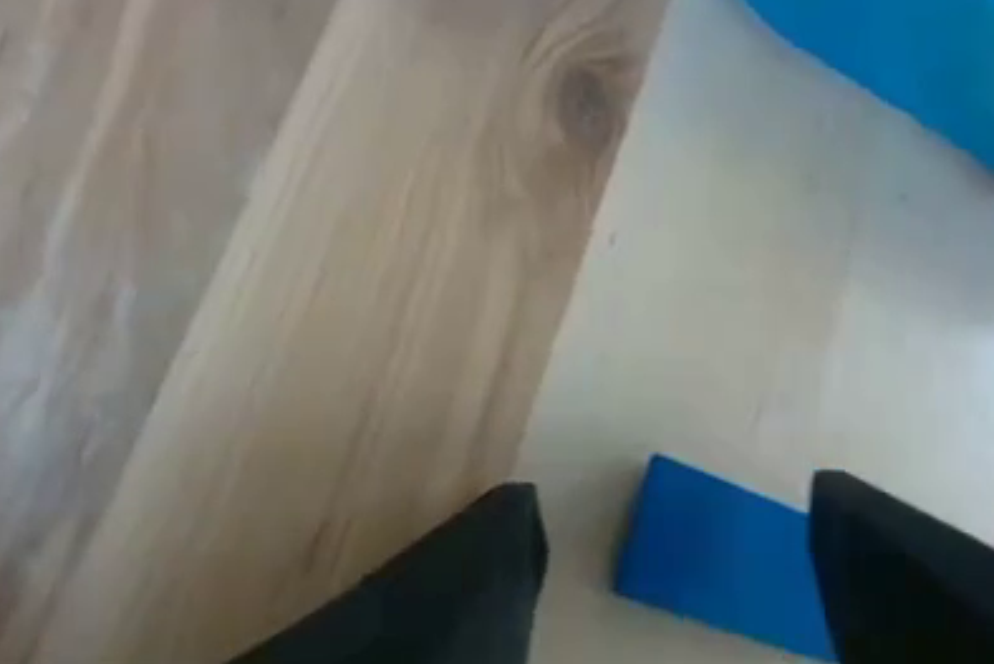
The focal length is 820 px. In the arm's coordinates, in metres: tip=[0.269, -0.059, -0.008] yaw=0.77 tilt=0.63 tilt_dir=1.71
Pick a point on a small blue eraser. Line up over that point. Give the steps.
Small blue eraser: pixel (715, 564)
Where the gripper would land: (647, 511)
Gap right in the picture ≈ 0.011 m
Gap up in the picture ≈ -0.008 m
Picture right, in the arm's axes = (cos(yaw), sin(yaw)) = (cos(0.77), sin(0.77)) = (0.718, 0.696)
Picture up, in the arm's axes = (-sin(yaw), cos(yaw)) = (-0.696, 0.718)
Move = gap right × picture right + gap up × picture up = 0.011 × (0.718, 0.696) + (-0.008) × (-0.696, 0.718) = (0.013, 0.002) m
Target = tip + move = (0.269, -0.059) + (0.013, 0.002) = (0.282, -0.057) m
Length of the move = √(0.013² + 0.002²) = 0.013 m
Already lined up (within 0.02 m)? 0.013 < 0.02, so yes
